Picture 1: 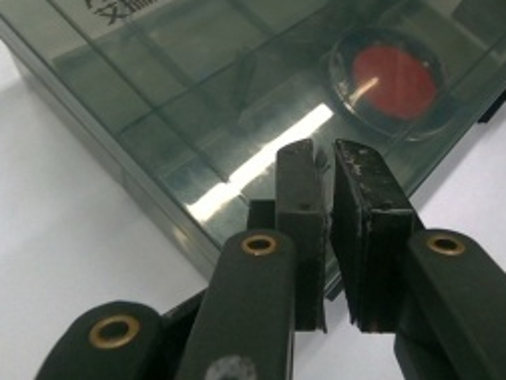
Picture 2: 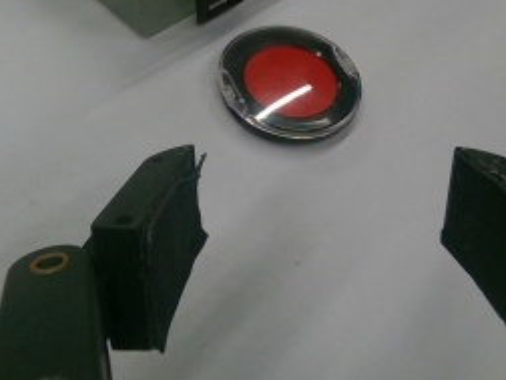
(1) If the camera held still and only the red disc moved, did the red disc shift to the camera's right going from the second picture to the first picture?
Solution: yes
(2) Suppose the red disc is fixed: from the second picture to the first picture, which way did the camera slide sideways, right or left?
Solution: left
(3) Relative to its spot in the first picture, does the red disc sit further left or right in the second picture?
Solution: left
